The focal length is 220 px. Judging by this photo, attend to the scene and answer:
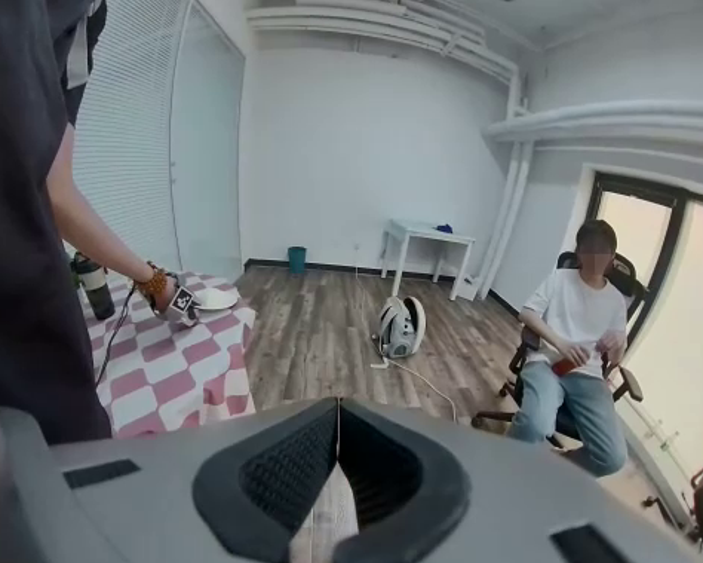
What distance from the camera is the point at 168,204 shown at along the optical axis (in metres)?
1.145

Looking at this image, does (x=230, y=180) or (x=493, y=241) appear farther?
(x=493, y=241)

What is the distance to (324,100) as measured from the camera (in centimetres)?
211.0

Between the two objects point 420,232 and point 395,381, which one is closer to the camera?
point 395,381

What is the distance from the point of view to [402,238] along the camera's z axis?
225.1cm

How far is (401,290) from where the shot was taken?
2.666m

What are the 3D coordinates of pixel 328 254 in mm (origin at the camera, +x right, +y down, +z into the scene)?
(-294, -345, 2857)

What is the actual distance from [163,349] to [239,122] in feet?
8.172

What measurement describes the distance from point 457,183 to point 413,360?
2253 mm

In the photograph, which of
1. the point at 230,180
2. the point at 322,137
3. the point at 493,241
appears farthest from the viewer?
the point at 493,241

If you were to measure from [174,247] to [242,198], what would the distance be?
4.291ft

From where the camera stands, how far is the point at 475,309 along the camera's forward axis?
2449 mm

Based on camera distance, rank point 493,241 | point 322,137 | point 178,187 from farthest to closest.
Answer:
point 493,241, point 322,137, point 178,187

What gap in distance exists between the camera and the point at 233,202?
85.06 inches

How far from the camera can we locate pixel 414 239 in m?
2.834

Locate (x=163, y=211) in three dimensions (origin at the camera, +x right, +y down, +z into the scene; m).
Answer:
(-1.158, -0.445, 1.115)

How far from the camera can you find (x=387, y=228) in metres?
2.697

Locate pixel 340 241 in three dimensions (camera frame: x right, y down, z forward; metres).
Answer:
(-0.139, -0.505, 2.797)

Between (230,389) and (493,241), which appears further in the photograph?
(493,241)

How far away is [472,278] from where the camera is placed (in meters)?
2.896

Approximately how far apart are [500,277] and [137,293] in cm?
347.9

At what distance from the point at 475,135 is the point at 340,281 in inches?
98.26

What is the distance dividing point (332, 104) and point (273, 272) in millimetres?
2076
